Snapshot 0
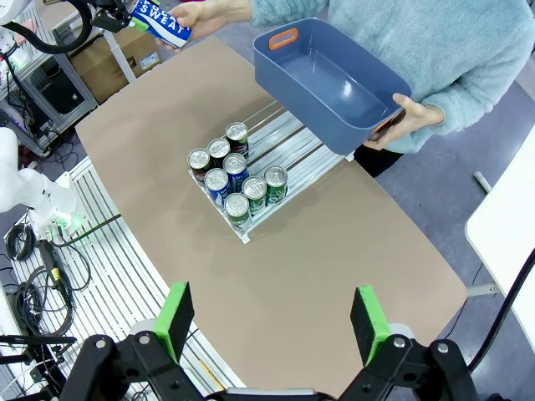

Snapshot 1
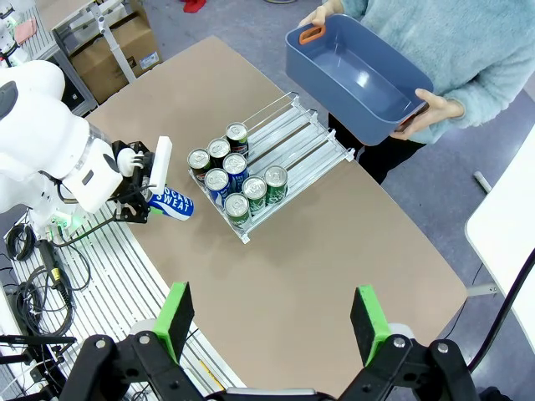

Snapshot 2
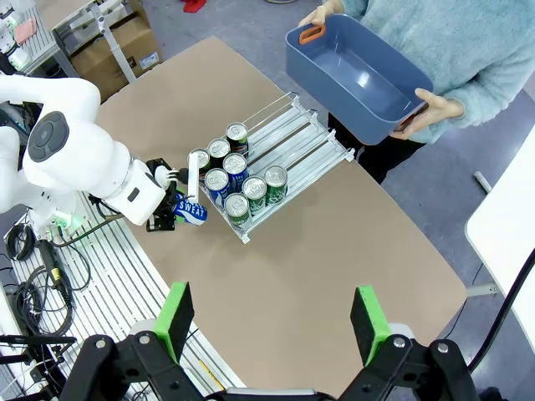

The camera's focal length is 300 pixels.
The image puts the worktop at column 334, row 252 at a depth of 724 millimetres.
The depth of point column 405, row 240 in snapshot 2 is 731 millimetres.
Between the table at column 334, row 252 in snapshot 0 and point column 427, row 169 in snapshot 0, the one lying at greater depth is point column 427, row 169 in snapshot 0.
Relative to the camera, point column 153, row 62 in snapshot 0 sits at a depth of 1948 millimetres.
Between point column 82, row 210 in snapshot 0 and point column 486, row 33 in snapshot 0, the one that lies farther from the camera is point column 82, row 210 in snapshot 0.
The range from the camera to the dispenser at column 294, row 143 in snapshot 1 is 814 millimetres.
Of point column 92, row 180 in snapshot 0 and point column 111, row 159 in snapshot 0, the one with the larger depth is point column 92, row 180 in snapshot 0.
